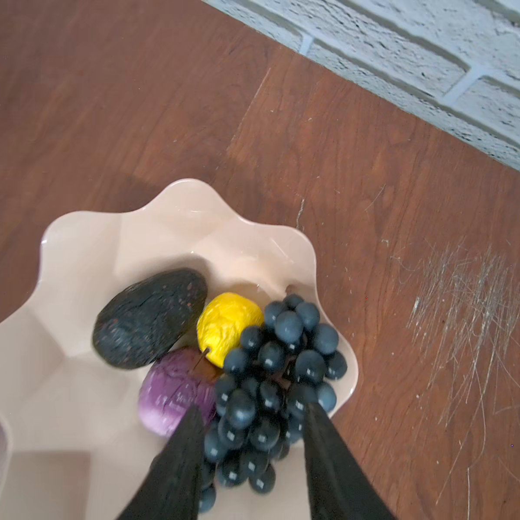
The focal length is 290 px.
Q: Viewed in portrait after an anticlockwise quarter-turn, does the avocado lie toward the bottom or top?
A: Bottom.
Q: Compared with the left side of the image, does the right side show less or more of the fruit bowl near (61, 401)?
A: Less.
